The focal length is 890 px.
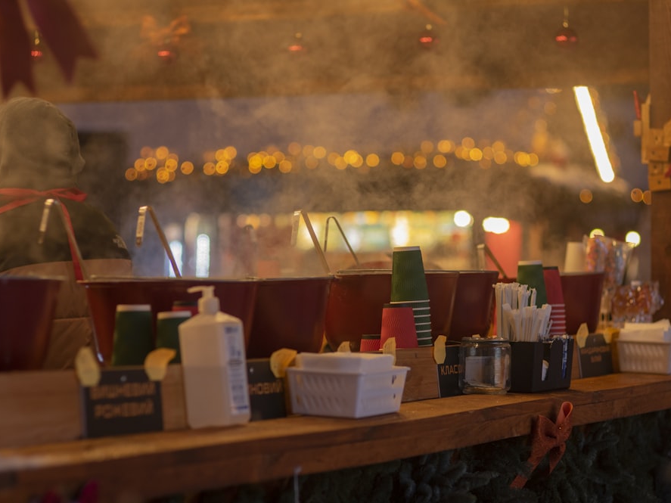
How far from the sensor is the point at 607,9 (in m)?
5.24

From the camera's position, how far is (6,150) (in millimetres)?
2411

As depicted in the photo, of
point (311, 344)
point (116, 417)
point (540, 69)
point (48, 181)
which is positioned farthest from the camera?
point (540, 69)

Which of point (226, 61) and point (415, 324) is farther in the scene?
point (226, 61)

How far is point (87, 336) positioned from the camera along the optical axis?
2071 mm

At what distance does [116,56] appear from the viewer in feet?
19.8

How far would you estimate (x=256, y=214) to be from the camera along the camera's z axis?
6.53 meters

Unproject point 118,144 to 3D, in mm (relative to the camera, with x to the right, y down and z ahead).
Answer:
(-1816, -892, 7432)

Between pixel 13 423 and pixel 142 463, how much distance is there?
0.21 meters

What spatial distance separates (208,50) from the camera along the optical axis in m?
5.55

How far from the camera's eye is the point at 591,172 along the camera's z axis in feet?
24.2

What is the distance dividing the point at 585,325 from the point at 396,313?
2.53ft

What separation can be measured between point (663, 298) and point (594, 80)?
3.52 m

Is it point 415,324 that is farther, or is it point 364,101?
point 364,101

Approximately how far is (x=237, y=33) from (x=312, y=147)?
87cm

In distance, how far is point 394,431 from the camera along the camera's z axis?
1617 mm

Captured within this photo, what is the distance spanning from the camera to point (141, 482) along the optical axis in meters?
1.23

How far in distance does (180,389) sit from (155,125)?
578cm

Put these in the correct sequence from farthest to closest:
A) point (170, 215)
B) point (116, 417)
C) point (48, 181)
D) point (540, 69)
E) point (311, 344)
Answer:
point (170, 215) → point (540, 69) → point (48, 181) → point (311, 344) → point (116, 417)

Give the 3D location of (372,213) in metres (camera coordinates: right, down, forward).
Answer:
(0.25, -0.25, 5.97)

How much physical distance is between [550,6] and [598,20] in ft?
1.53

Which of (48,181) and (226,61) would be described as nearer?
(48,181)

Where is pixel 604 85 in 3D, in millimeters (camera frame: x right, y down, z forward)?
(1951, -1209, 6451)
